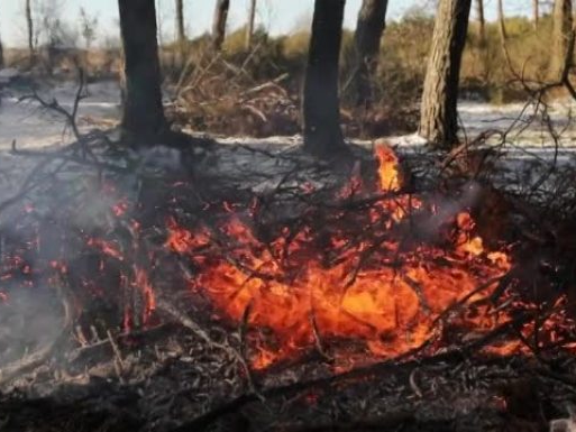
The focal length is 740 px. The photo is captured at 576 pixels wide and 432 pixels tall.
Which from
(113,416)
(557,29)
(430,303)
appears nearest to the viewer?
(113,416)

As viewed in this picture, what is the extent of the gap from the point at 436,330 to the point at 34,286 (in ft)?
7.30

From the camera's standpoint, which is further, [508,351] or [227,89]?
[227,89]

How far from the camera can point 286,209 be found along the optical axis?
4.52 meters

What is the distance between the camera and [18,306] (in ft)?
13.4

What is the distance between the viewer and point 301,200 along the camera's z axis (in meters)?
4.27

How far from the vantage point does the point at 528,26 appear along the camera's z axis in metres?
22.6

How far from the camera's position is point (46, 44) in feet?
71.5

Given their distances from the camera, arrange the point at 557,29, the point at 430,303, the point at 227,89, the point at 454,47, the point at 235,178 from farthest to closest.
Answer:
the point at 557,29 > the point at 227,89 > the point at 454,47 > the point at 235,178 > the point at 430,303

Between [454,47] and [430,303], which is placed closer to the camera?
[430,303]

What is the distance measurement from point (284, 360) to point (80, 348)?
1.03 m

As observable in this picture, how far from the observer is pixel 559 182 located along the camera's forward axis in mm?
4338

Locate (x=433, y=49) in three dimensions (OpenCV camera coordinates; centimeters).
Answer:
(185, -210, 947)

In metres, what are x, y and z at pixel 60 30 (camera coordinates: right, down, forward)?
(-8.64, -7.02, 27.84)

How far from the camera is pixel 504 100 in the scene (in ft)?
50.6

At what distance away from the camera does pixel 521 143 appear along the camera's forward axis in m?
10.5

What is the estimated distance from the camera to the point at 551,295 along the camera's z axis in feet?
12.2

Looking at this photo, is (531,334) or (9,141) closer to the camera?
(531,334)

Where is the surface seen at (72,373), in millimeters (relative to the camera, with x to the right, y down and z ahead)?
(-1055, 769, 3598)

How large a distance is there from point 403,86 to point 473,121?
1333mm

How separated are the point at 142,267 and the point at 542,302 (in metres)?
2.05

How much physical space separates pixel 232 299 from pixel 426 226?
3.60 feet

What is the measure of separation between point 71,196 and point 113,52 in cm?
1782
